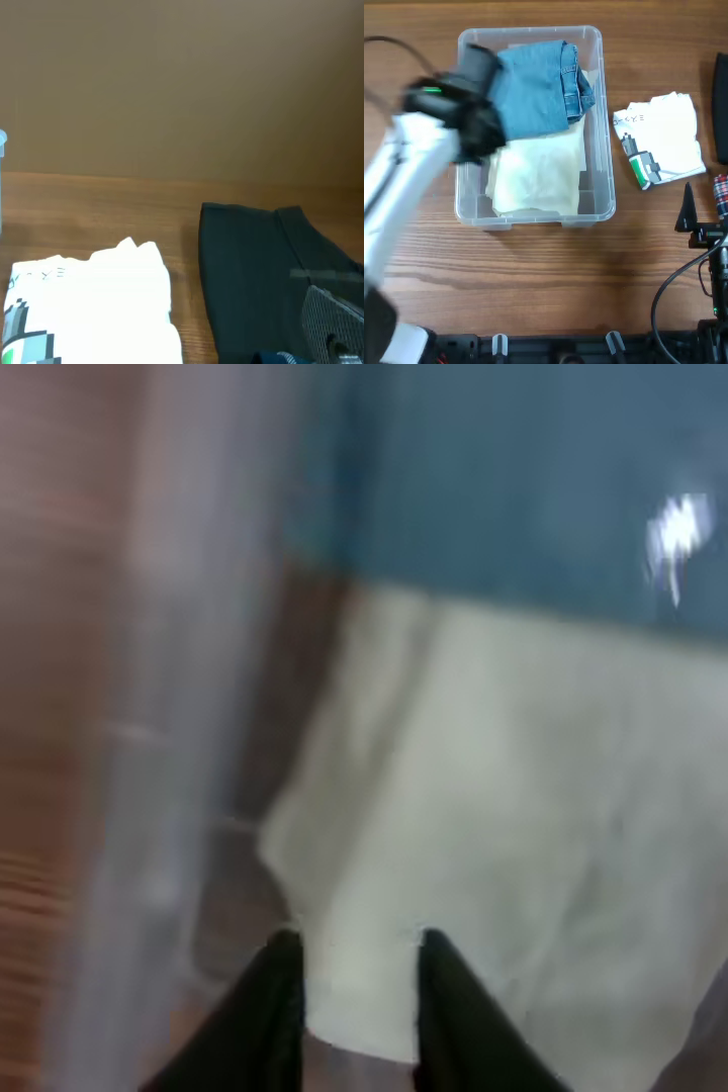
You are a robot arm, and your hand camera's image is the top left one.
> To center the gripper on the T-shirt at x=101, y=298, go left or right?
left
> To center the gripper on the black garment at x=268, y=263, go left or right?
right
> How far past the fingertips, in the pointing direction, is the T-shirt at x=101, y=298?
16.1 cm
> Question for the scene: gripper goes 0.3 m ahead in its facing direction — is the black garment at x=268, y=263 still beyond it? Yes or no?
no
